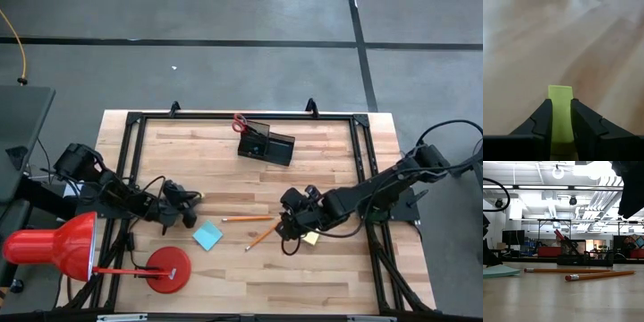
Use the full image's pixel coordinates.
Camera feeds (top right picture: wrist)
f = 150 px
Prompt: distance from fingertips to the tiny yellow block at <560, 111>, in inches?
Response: Roughly 0.5 inches

